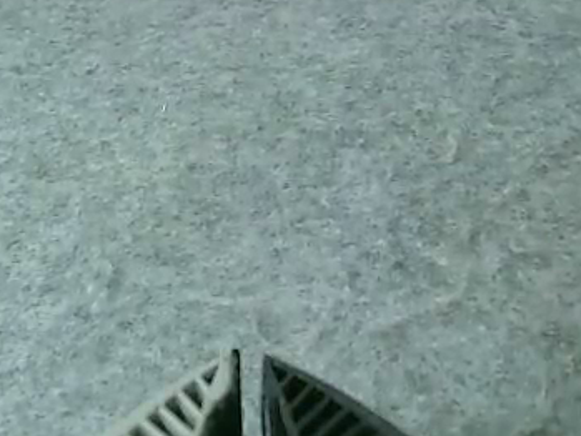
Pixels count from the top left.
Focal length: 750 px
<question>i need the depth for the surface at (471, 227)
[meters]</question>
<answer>Roughly 0.275 metres from the viewpoint.</answer>
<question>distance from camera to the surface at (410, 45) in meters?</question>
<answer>Approximately 0.339 metres.</answer>
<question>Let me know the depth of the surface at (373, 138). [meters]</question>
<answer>The surface at (373, 138) sits about 0.307 metres away.</answer>
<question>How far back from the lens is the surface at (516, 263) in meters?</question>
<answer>Estimated at 0.262 metres.</answer>
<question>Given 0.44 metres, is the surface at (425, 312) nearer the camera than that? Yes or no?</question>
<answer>Yes</answer>
